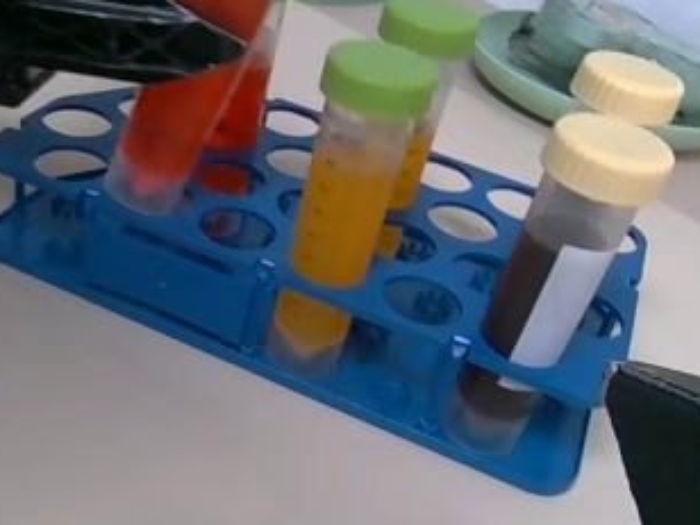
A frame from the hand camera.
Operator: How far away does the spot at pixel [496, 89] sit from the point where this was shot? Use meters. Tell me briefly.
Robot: The range from the camera to the spot at pixel [496, 89] is 0.635 meters.
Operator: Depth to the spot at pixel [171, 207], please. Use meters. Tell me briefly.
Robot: The spot at pixel [171, 207] lies at roughly 0.322 meters from the camera.
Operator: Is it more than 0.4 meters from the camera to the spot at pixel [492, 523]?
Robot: no
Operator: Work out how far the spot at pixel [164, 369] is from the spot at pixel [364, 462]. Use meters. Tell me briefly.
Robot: The spot at pixel [164, 369] and the spot at pixel [364, 462] are 0.078 meters apart.
